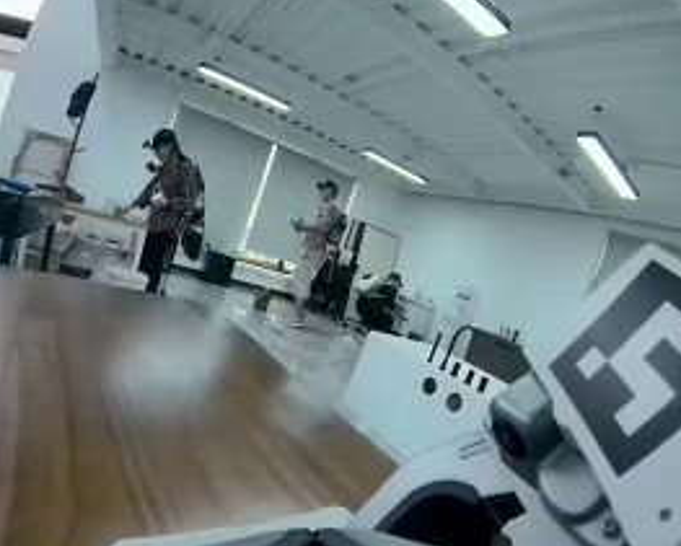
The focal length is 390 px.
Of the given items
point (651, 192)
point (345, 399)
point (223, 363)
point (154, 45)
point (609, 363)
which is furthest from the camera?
point (154, 45)

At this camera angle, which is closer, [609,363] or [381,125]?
[609,363]

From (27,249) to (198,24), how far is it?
2.780 meters

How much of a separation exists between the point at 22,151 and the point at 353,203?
14.806ft

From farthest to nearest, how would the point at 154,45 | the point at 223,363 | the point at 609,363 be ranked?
the point at 154,45 > the point at 223,363 > the point at 609,363

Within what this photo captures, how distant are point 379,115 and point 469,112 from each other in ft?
3.922

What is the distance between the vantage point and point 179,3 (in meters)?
3.272

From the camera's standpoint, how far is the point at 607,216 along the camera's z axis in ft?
14.024

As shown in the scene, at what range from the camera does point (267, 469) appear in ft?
1.137

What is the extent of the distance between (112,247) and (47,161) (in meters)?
1.487

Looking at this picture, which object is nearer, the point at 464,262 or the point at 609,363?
the point at 609,363

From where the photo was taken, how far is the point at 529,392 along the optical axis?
0.427 ft

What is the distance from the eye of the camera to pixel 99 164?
468.5cm

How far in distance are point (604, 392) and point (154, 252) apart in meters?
3.208

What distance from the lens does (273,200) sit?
16.841 feet

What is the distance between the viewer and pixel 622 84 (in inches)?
95.76

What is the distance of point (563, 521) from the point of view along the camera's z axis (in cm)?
10.3

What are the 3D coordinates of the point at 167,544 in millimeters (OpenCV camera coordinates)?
(-109, 173, 198)

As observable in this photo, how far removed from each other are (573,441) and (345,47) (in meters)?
3.954

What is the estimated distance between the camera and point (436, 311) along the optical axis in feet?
17.279

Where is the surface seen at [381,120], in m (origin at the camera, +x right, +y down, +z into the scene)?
(0.520, -1.872, 4.742)

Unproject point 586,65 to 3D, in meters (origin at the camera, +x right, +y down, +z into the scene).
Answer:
(1.730, -1.485, 2.457)

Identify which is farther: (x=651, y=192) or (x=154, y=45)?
(x=154, y=45)
